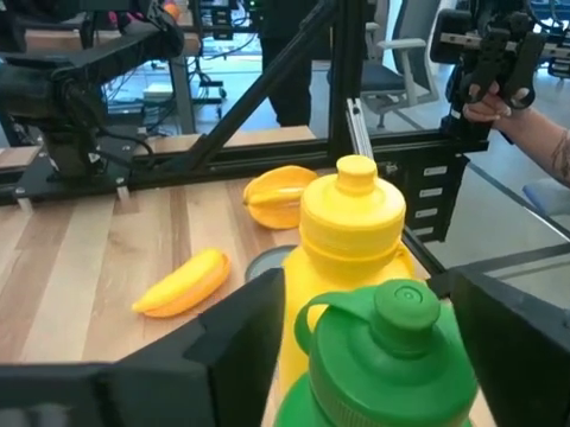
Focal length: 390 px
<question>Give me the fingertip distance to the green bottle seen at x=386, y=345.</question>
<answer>~1.7 cm.</answer>
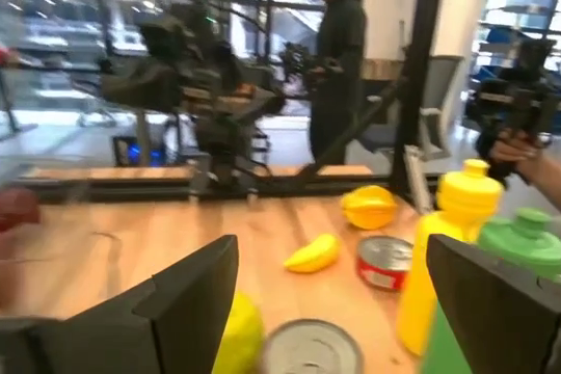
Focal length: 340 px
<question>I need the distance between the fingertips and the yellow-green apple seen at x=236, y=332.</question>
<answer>~20.0 cm.</answer>
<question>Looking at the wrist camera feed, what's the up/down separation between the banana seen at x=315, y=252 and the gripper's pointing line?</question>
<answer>17.6 cm down.</answer>
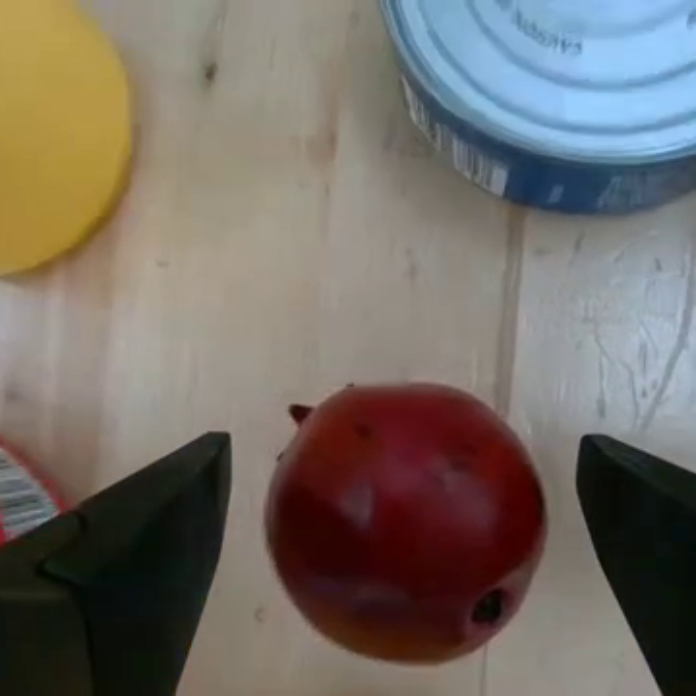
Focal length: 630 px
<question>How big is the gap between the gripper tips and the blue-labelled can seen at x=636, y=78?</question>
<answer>~7.5 cm.</answer>
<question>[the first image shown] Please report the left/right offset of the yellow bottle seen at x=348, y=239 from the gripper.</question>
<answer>0.6 cm to the left.</answer>
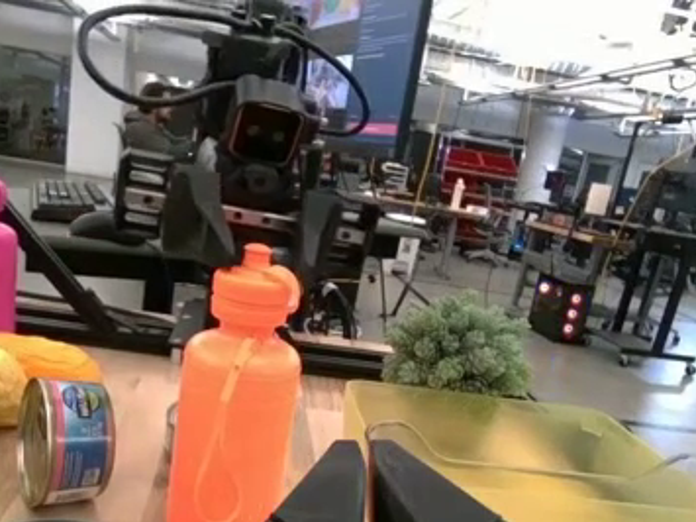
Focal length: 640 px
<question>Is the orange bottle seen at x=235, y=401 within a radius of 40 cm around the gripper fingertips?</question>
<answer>Yes.</answer>
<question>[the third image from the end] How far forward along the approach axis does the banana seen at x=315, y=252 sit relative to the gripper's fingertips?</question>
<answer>~29.6 cm.</answer>
